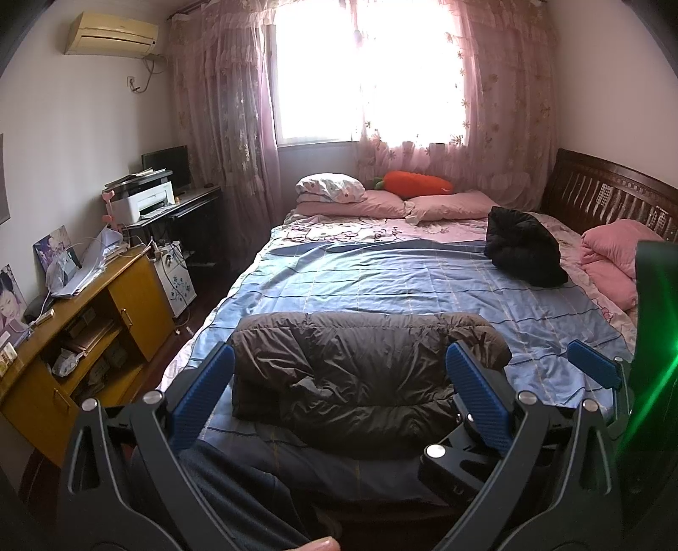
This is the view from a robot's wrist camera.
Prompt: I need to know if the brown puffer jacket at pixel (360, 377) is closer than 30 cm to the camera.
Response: no

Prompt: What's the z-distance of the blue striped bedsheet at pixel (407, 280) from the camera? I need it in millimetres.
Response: about 873 mm

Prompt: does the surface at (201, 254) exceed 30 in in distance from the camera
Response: yes

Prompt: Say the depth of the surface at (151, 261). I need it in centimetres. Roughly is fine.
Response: about 119 cm

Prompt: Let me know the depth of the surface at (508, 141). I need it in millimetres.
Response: about 1452 mm

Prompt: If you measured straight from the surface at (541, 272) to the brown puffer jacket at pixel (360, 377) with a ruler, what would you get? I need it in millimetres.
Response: about 820 mm

